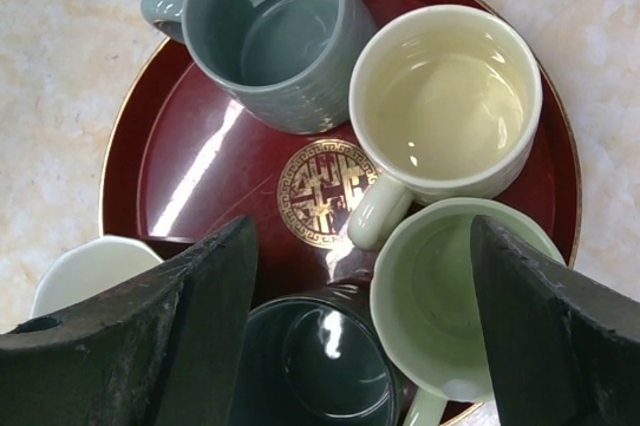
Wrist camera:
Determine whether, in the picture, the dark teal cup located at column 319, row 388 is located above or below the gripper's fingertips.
The dark teal cup located at column 319, row 388 appears below the gripper's fingertips in the picture.
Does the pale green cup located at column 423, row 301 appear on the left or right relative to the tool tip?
I'm going with right.
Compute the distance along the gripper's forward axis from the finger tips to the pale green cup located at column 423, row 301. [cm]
Estimated 2.9 centimeters.
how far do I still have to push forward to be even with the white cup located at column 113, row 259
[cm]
It's 3.3 centimeters.
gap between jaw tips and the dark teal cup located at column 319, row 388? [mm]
Something like 198 millimeters.
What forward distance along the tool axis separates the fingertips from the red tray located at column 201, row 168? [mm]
142 millimeters.
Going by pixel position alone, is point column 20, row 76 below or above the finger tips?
Point column 20, row 76 appears above the finger tips in the image.
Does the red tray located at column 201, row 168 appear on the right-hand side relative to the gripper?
No
